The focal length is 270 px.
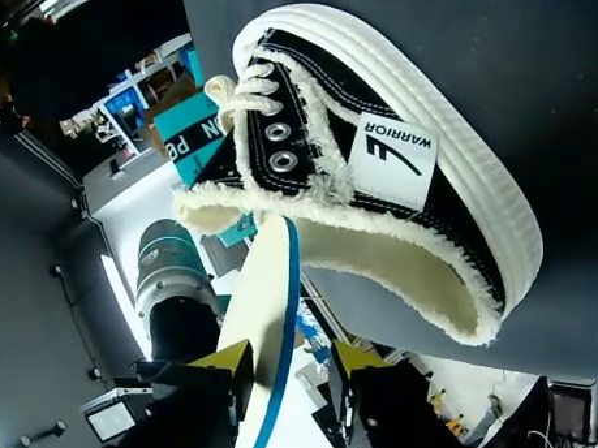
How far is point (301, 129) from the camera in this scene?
120 millimetres

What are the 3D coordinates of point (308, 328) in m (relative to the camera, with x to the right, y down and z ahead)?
(0.067, 0.712, 1.770)

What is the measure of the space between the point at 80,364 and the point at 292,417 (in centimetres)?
273.2

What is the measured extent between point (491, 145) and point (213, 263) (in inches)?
124.95

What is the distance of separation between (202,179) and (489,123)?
138 mm

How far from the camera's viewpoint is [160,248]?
315 millimetres

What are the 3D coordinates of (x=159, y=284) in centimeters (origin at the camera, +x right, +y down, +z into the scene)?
(-14.5, 6.2, 25.4)

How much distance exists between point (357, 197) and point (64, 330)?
11.412 feet

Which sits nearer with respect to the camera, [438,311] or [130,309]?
[438,311]

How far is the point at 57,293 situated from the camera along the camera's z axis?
222.5 cm

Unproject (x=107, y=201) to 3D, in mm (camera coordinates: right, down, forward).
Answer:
(-2589, -342, 3056)

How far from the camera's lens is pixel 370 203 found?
0.105 meters

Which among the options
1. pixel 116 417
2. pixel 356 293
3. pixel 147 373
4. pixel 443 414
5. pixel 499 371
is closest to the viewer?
pixel 147 373

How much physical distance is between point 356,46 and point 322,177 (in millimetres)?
79

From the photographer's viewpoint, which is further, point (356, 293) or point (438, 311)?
point (356, 293)

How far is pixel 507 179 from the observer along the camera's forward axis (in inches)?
3.87

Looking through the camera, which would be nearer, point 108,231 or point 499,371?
point 499,371

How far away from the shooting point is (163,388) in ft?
0.211

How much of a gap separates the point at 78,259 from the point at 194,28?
3.668 m

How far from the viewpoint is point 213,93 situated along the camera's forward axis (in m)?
0.169

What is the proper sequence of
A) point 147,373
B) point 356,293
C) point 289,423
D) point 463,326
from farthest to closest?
point 289,423 > point 356,293 > point 147,373 > point 463,326

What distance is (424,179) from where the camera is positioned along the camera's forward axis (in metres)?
0.104

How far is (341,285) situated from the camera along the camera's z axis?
476mm
